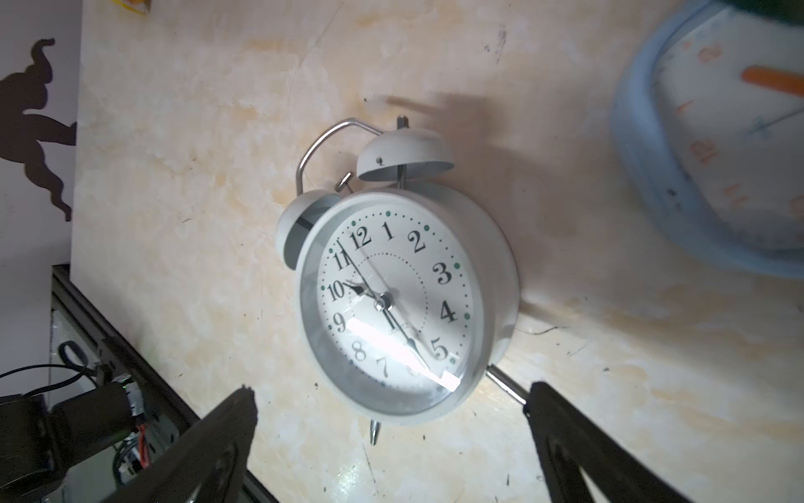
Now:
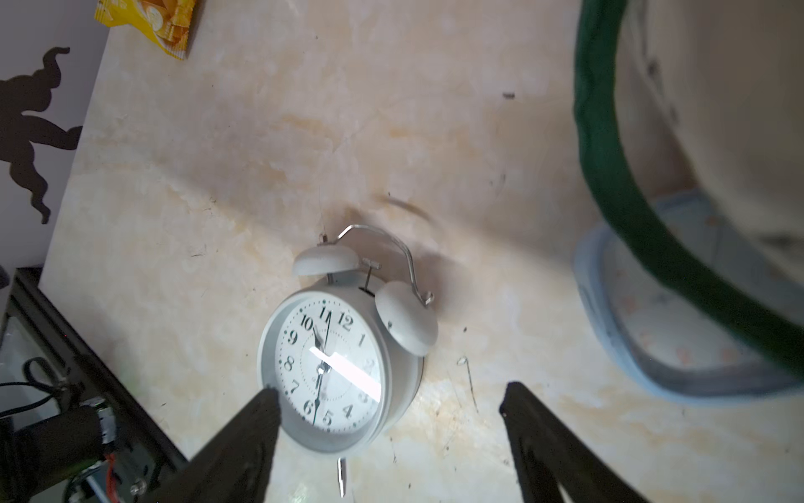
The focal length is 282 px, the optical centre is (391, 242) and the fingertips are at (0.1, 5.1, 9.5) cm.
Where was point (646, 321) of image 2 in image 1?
[733, 168]
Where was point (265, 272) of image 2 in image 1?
[250, 223]
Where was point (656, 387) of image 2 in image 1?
[759, 264]
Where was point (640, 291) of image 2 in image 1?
[722, 124]
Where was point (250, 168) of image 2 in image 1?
[221, 113]
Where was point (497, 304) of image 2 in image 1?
[509, 205]
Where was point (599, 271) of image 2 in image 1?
[654, 106]
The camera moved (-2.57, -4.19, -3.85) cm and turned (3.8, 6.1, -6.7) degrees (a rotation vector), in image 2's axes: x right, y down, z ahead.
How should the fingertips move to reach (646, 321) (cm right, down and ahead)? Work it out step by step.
Same point in image 1: (733, 168)
Lens distortion: small, but non-square pixels can throw off triangulation
Depth ≈ 14.6 cm
Right of the camera ≈ 13.2 cm
Down from the camera ≈ 3.8 cm
Offset = (right, down, depth) - fingertips = (13.2, 3.8, 14.6) - (0.1, 5.1, 9.5) = (13.1, -1.3, 5.1) cm
Is that point where the fingertips would close? no
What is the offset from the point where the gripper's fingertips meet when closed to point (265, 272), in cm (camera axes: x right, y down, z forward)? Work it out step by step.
Same point in image 1: (250, 223)
Lens distortion: small
Corrected for the turn = (250, 223) rotated by (-3.8, -6.1, 6.7) degrees = (213, 222)
Parallax in x = 213 - 265 = -52 px
Pixels from centre = 213 - 391 = -178 px
Depth = (focal length * move right - pixels from centre * move ahead) / parallax = (282 * (-2.57) - (-178) * (-3.85)) / (-52) = (-724.74 - 685.3) / (-52) = -1410.04 / (-52) = 27.1 cm
Right of the camera ≈ -12.1 cm
Down from the camera ≈ 2.7 cm
Offset = (right, down, depth) - fingertips = (-12.1, 2.7, 27.1) - (0.1, 5.1, 9.5) = (-12.2, -2.4, 17.6) cm
Is that point where the fingertips would close? no
